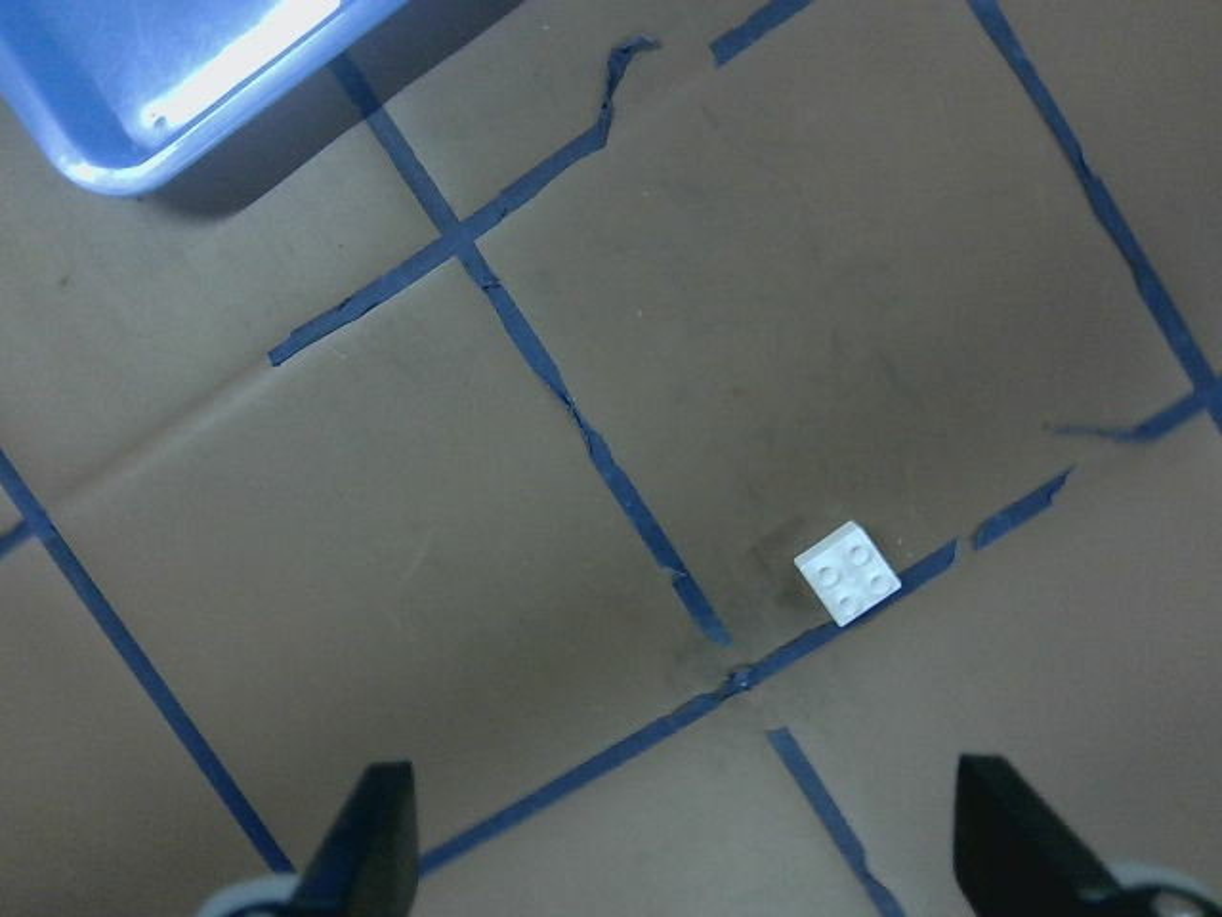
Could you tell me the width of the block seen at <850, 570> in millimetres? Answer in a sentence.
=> I'd put it at 32 mm.
